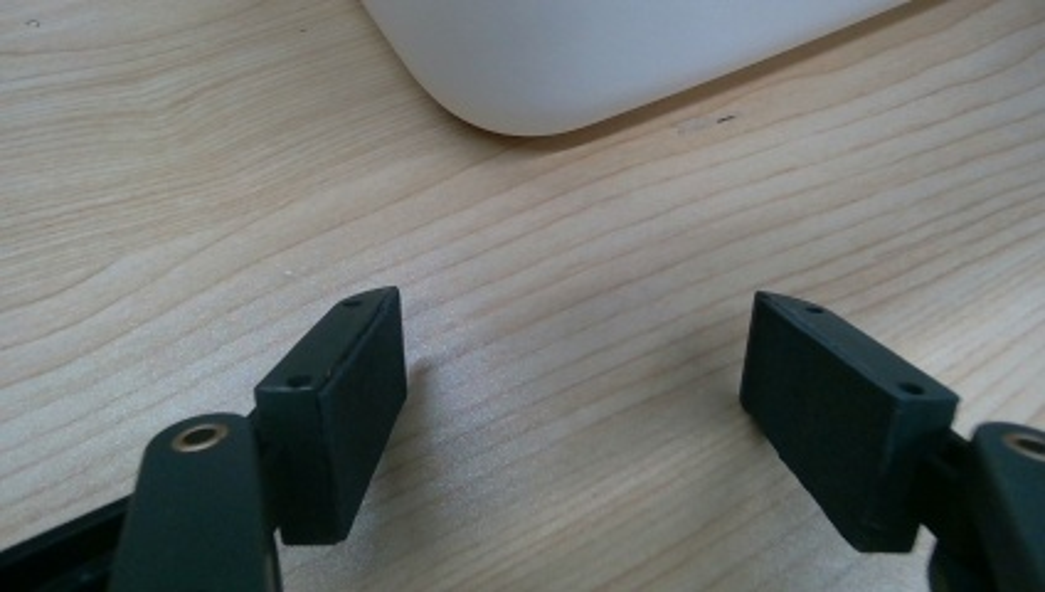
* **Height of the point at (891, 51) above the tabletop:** 0.0 cm
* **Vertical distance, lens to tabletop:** 10.5 cm
